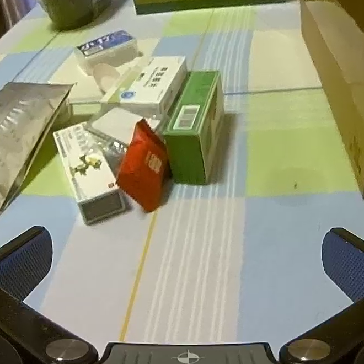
how far is it the white medicine box at pixel (148, 84) to the red packet at pixel (146, 173)
Give it in inches. Reply in plain English. Answer: About 6.1 in apart.
Measure the straight-line distance from the silver foil bag at pixel (7, 139) to the long white box at pixel (89, 178). Give it in inches. Reply in plain English. Answer: My estimate is 4.5 in.
how wide would u say the long white box at pixel (89, 178) is
Give it in inches. Reply in plain English. Answer: I'd put it at 1.5 in.
